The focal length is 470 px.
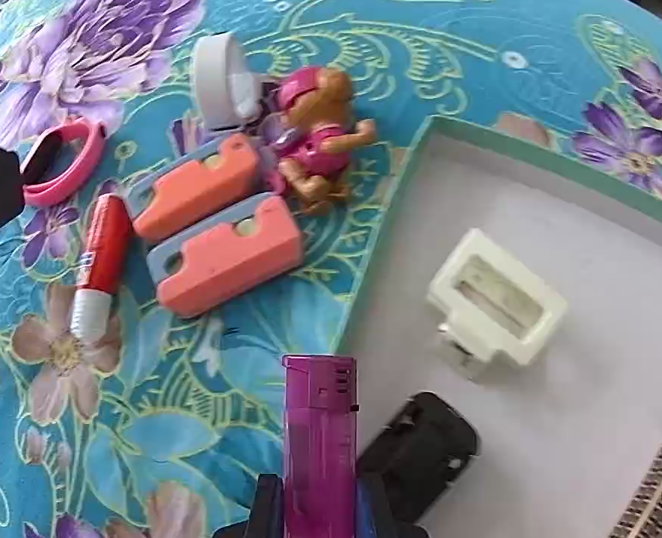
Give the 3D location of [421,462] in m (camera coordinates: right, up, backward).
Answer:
(0.034, -0.070, -0.157)

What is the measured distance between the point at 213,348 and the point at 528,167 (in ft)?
0.58

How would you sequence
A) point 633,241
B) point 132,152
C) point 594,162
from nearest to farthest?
point 633,241 < point 594,162 < point 132,152

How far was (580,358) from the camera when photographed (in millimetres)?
189

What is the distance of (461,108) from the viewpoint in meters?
0.25

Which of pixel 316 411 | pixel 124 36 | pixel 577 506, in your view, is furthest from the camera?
pixel 124 36

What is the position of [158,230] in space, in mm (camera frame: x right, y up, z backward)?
(-84, 21, -217)

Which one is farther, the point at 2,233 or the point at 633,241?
the point at 2,233

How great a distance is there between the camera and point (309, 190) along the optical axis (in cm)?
21.1

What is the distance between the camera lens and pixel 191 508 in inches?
7.09

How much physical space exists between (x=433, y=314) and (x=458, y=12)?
211mm

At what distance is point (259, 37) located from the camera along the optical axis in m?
0.28

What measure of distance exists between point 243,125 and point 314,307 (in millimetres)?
112

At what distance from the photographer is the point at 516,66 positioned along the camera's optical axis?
25.3cm

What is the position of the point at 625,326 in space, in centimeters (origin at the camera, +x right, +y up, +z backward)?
(14.4, -2.0, -19.2)

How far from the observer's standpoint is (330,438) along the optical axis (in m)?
0.12

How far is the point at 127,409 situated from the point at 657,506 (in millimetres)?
250

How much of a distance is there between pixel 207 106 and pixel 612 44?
27.1 cm

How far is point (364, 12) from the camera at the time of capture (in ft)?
0.91

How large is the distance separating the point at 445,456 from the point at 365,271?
3.09 inches

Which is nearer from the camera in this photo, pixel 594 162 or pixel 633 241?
pixel 633 241

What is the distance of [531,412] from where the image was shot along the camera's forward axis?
18.2 cm

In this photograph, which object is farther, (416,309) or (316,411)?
(416,309)
